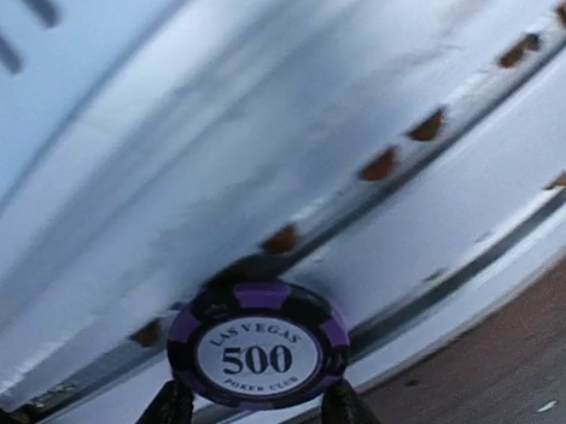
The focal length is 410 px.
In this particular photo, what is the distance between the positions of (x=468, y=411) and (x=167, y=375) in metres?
0.089

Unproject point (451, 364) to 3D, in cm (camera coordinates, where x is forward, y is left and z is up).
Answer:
(9.6, -4.4, -4.0)

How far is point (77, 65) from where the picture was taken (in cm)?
5.7

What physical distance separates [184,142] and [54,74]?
25mm

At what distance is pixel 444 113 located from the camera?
2.56 inches

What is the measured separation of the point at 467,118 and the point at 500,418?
4.17 inches

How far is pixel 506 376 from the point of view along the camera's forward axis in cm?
10.1

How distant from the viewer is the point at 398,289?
0.082 metres

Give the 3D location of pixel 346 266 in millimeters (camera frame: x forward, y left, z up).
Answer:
(78, -12, -11)

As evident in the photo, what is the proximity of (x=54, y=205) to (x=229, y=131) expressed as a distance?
0.037m

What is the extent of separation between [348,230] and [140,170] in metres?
0.038

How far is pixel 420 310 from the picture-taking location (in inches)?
3.37

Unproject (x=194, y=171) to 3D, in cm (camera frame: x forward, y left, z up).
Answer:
(6.7, 1.5, 0.7)

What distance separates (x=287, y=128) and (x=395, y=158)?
2.0 cm

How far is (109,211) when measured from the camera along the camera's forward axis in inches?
2.75

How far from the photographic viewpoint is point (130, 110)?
61 mm

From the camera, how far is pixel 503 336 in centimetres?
9.2

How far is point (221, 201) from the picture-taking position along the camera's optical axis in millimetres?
70
